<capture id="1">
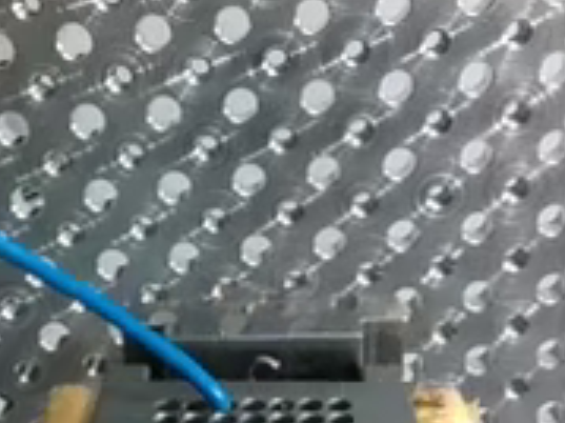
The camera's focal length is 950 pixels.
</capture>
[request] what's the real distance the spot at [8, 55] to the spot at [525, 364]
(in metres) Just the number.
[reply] 0.164
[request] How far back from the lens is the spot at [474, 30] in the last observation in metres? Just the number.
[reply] 0.242
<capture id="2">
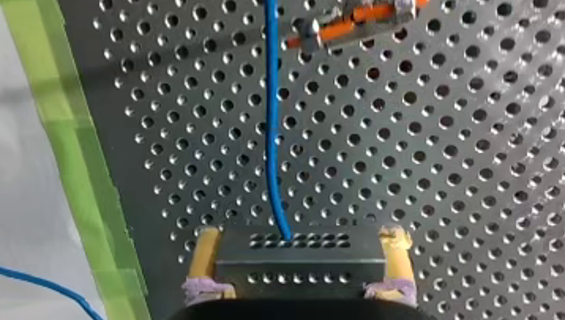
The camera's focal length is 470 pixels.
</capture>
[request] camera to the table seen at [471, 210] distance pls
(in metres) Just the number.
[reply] 0.323
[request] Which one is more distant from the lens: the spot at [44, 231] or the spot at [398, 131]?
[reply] spot at [44, 231]
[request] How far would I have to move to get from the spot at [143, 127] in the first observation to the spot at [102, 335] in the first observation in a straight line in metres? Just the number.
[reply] 0.061
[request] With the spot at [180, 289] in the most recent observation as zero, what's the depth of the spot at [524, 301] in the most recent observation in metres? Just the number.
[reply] -0.053
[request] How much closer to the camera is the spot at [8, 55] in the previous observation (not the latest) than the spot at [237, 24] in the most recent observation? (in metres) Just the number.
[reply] 0.068
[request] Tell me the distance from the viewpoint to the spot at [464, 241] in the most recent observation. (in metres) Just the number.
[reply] 0.331
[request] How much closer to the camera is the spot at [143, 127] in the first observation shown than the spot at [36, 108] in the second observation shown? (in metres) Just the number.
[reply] 0.104
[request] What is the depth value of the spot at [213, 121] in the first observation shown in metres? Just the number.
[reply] 0.247
